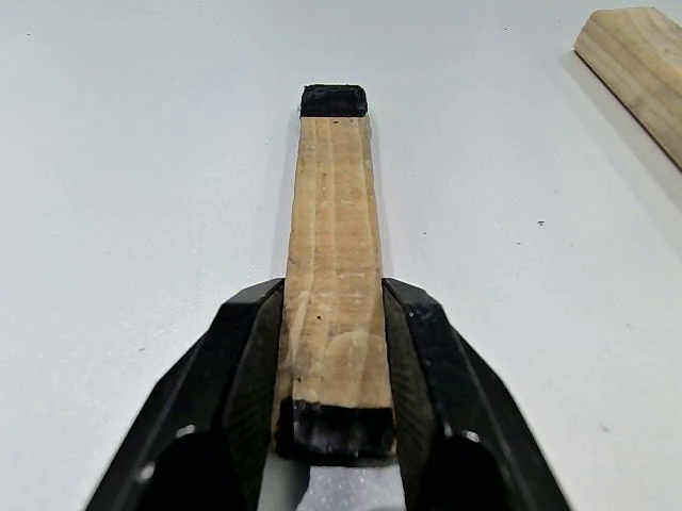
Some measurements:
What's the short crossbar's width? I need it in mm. 29
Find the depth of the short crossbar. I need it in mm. 103
